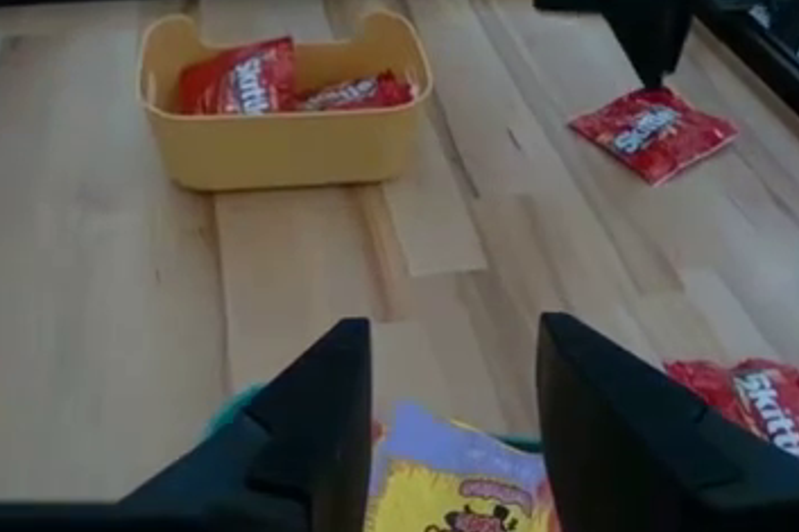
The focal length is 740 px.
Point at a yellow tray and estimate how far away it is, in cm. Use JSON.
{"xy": [347, 146], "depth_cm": 39.1}
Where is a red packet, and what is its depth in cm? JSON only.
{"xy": [236, 82], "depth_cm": 41.2}
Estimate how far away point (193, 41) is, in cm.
44.7
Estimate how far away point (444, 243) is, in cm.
38.8
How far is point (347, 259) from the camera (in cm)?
37.7
